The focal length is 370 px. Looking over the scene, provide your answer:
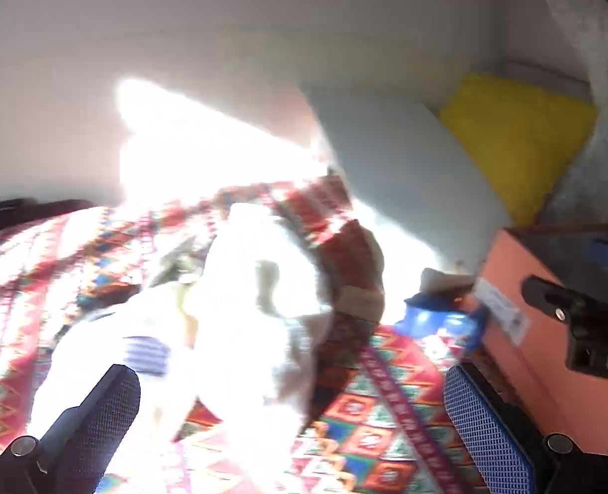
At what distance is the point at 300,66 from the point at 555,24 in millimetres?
593

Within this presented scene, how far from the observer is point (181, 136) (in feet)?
2.21

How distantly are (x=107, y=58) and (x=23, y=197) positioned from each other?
31.6 cm

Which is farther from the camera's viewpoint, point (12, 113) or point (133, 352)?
point (12, 113)

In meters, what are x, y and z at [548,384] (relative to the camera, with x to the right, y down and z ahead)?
(0.247, 0.136, 0.297)

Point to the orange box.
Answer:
[559, 368]

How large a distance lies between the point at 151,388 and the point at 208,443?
95 millimetres

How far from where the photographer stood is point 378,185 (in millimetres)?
554

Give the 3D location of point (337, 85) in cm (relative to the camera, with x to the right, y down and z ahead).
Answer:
(7.2, -34.2, 73.8)

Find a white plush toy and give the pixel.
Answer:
[255,318]

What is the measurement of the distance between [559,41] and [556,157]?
287 millimetres

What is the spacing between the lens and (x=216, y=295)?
0.833ft

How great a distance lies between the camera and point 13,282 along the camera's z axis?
0.40 m

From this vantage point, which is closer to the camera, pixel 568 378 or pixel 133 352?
pixel 133 352

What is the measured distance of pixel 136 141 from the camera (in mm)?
641

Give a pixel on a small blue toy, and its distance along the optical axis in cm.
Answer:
(437, 318), 39.2 cm

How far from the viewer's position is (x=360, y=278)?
0.47 meters

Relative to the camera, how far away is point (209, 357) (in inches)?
8.92

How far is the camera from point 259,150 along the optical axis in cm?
75.3

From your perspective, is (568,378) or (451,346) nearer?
(568,378)
